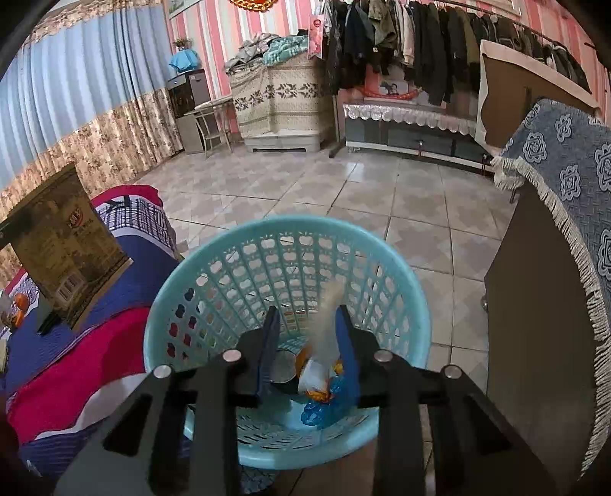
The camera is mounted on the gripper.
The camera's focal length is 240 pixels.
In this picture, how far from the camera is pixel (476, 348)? 0.54 m
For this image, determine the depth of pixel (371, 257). 0.23 m
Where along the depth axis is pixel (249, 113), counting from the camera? 1.70 m
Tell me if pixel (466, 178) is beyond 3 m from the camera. no
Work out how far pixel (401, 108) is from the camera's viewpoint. 1.36 m
